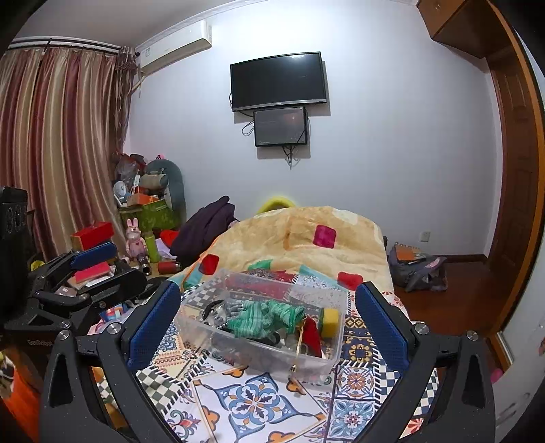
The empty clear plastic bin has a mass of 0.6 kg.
Find which of the point at (254, 192) and the point near (299, 235) lies farther from the camera.
point at (254, 192)
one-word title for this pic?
Room
Is the point near (330, 322) more than 0.5 m from where the picture was taken?
no
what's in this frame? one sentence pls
A clear plastic bin holding a green cloth and other items sits on a colorful patterned surface between black and blue gripper arms, with two screens on the wall behind.
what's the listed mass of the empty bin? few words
0.6 kg
What's the depth to the point near (238, 402), in m? Leave out the unit.
0.215
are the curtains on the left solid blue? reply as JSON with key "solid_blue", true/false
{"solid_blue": false}
